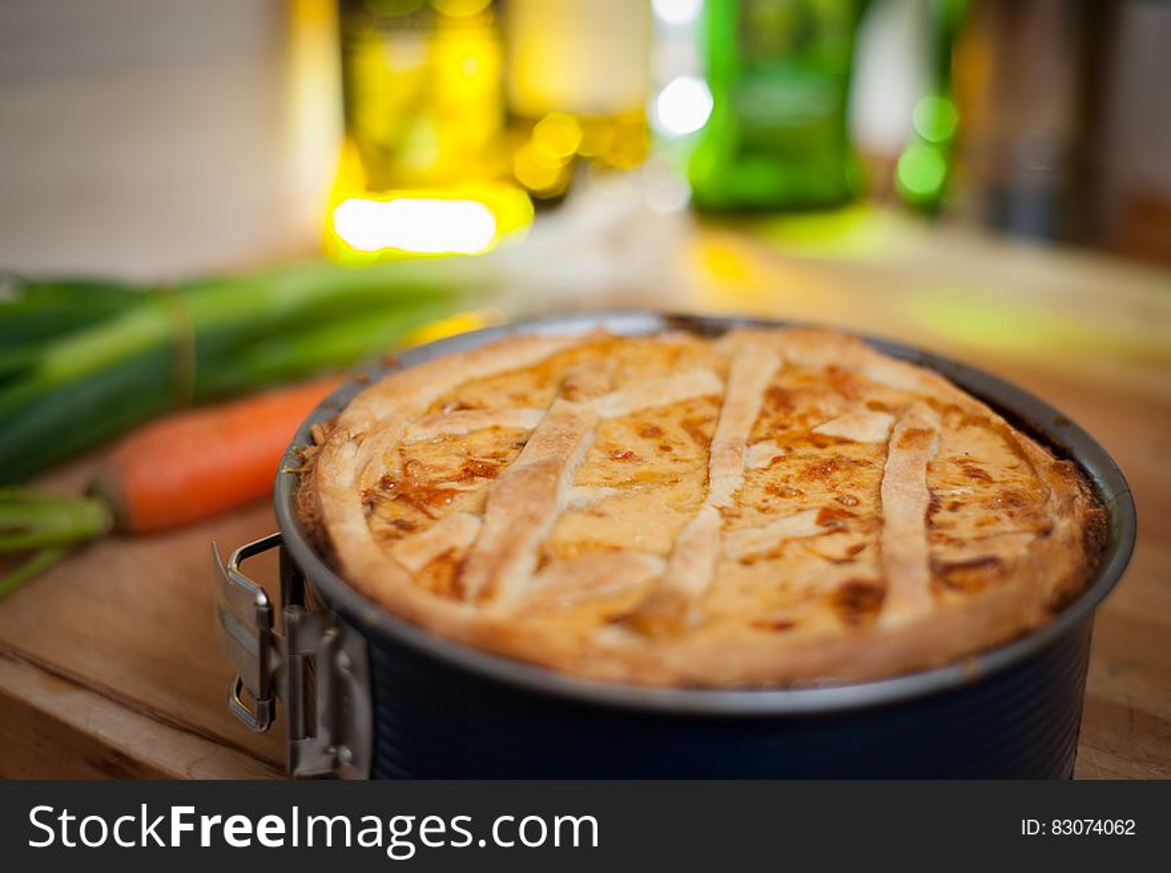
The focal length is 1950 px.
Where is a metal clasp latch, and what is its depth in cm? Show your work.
Pixel: (294, 667)
Opposite edges: (214, 544), (355, 776)
Size in pixels = sqrt((355 - 214)^2 + (776 - 544)^2) = 271 px
Physical size ≈ 7.1 cm
Distance from the camera = focal length * physical size / size in pixels = 1950 * 7.1 / 271 = 51.1 cm
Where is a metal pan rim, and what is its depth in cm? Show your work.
Pixel: (733, 696)
Opposite edges: (281, 530), (1133, 550)
Size in pixels = sqrt((1133 - 281)^2 + (550 - 530)^2) = 852 px
Physical size ≈ 21.0 cm
Distance from the camera = focal length * physical size / size in pixels = 1950 * 21.0 / 852 = 48.1 cm
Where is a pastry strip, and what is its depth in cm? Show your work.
Pixel: (721, 490)
Opposite edges: (660, 631), (764, 349)
Size in pixels = sqrt((764 - 660)^2 + (631 - 349)^2) = 301 px
Physical size ≈ 8.2 cm
Distance from the camera = focal length * physical size / size in pixels = 1950 * 8.2 / 301 = 53.1 cm
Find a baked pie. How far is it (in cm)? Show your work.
Pixel: (697, 509)
Opposite edges: (305, 482), (1097, 535)
Size in pixels = sqrt((1097 - 305)^2 + (535 - 482)^2) = 794 px
Physical size ≈ 21.9 cm
Distance from the camera = focal length * physical size / size in pixels = 1950 * 21.9 / 794 = 53.8 cm
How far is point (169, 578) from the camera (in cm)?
67.6
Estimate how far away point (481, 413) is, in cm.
60.0
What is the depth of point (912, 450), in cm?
57.0
